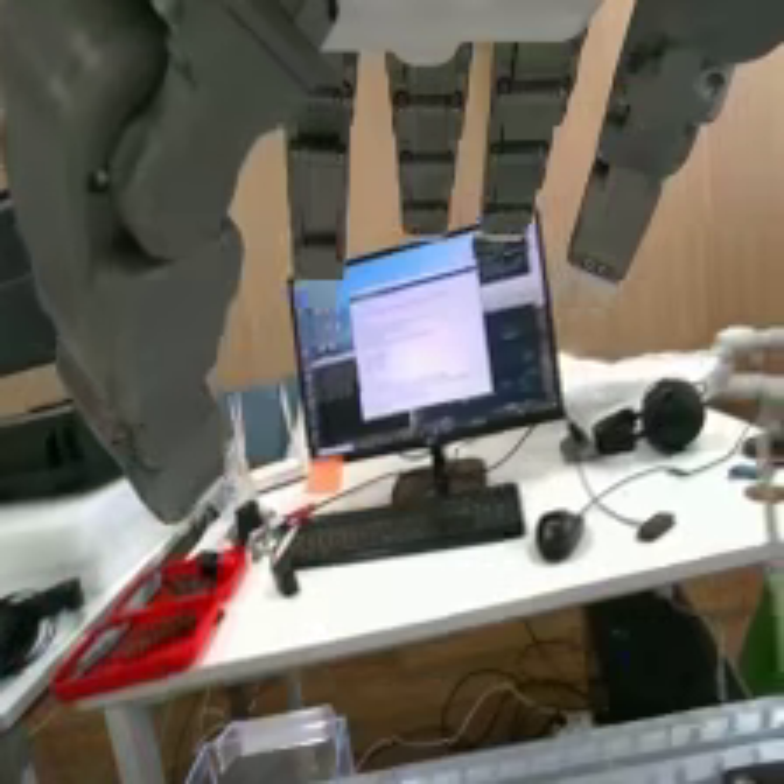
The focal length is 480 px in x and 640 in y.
Prompt: Tell me how far into the scene the monitor @ (425, 344) sits, measured from the camera. Tell me briefly.
Response: 99.9cm from the camera.

Prompt: How long do you think the monitor @ (425, 344) is? Tell me briefly.
Response: I'd guess 53.2cm.

